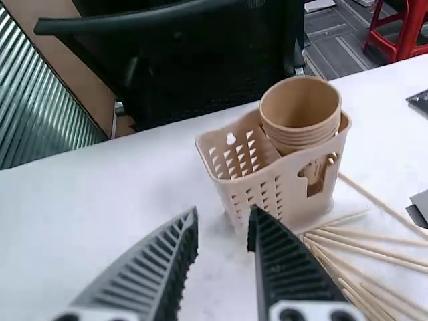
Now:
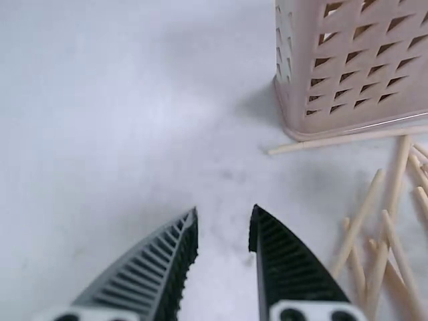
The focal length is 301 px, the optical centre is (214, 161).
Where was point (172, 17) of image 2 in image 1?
[157, 180]
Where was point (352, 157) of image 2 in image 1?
hidden
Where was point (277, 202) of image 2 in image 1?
[239, 284]
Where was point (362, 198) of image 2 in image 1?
hidden
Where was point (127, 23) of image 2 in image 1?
[129, 188]
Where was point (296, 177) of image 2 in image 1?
[247, 267]
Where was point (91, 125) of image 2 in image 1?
hidden
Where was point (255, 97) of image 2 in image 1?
[216, 222]
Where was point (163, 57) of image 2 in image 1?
[156, 207]
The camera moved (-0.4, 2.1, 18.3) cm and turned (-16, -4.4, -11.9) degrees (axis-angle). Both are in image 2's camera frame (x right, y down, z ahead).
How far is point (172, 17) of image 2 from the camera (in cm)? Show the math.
In image 1: (157, 180)
Lens distortion: small
With the camera's turn undone = (157, 180) rotated by (16, 4.4, 11.9) degrees = (186, 86)
Disparity in y = 86 − 17 = 69 px
Pixels from centre = 86 − 161 = -75 px
Depth = (focal length × move down − pixels from centre × move ahead) / disparity = (301 × 2.1 − (-75) × 18.3) / 69 = (632.1 − (-1372.5)) / 69 = 2004.6 / 69 = 29.1 cm
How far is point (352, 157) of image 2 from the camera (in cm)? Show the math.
In image 1: hidden, so can't triangulate
Depth by eye ≈ 20.8 cm
